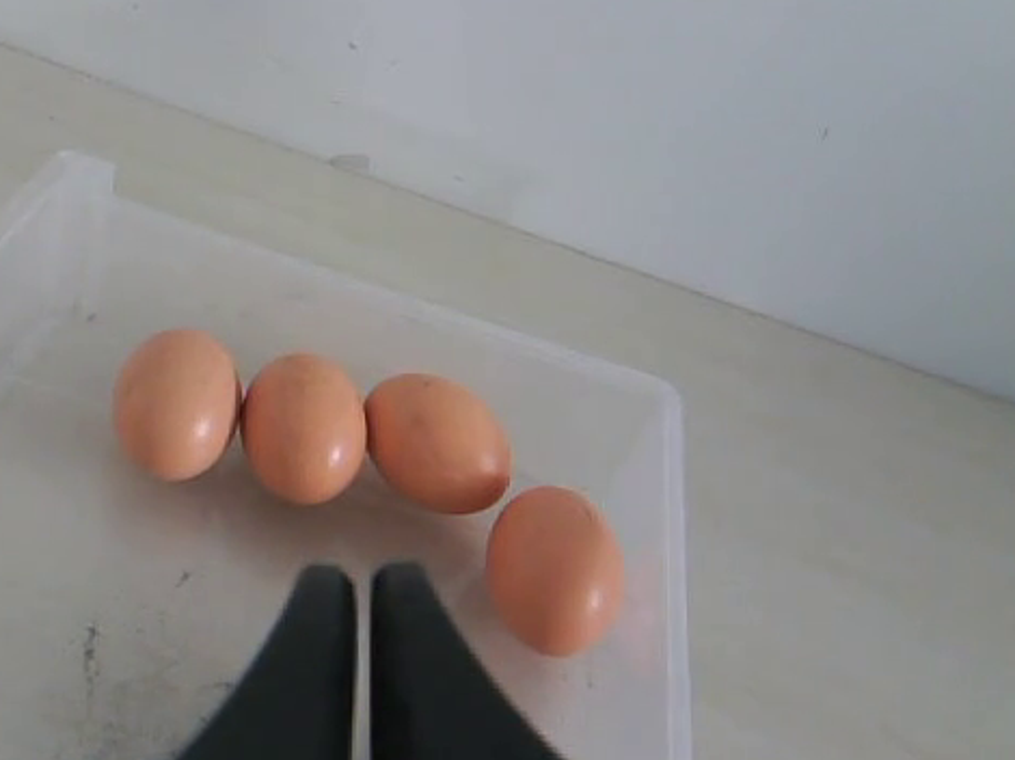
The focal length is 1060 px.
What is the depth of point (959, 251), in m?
0.490
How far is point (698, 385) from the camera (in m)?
0.494
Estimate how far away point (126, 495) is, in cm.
36.5
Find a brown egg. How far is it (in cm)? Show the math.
Pixel: (551, 549)
Edges: (499, 515), (609, 625)
Apparent size = √((609 − 499)² + (625 − 515)²) = 156 px
Actual size ≈ 4.9 cm
Depth = focal length × actual size ÷ apparent size = 1060 × 4.9 ÷ 156 = 33.3 cm
